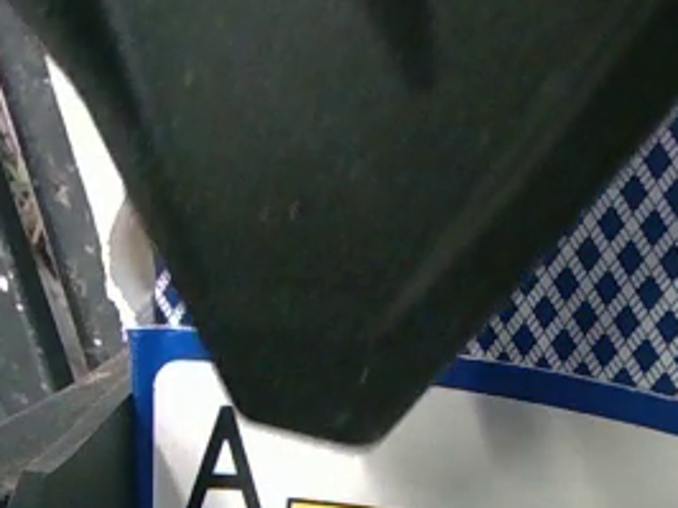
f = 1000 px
<question>Can you estimate how far the surface at (x=161, y=361) is from the surface at (x=215, y=493) (meters)?</question>
<answer>0.015m</answer>
<question>Which of the surface at (x=215, y=493) and the surface at (x=151, y=223) is the camera farther from?
[a] the surface at (x=151, y=223) [b] the surface at (x=215, y=493)</question>
<answer>b</answer>
<question>Depth reading at the surface at (x=470, y=259)?
[a] 0.082m [b] 0.053m [c] 0.200m [d] 0.128m</question>
<answer>b</answer>
<question>Please tell me the depth of the surface at (x=47, y=407) as seen from the camera.
[a] 0.280m [b] 0.449m [c] 0.109m [d] 0.175m</question>
<answer>c</answer>
<question>Between the surface at (x=462, y=460) and the surface at (x=470, y=259), what's the distance?
[a] 0.027m [b] 0.190m [c] 0.052m [d] 0.099m</question>
<answer>c</answer>
<question>How far is the surface at (x=409, y=476) from me, looking through this camera?
[a] 0.103m [b] 0.271m [c] 0.167m [d] 0.063m</question>
<answer>a</answer>
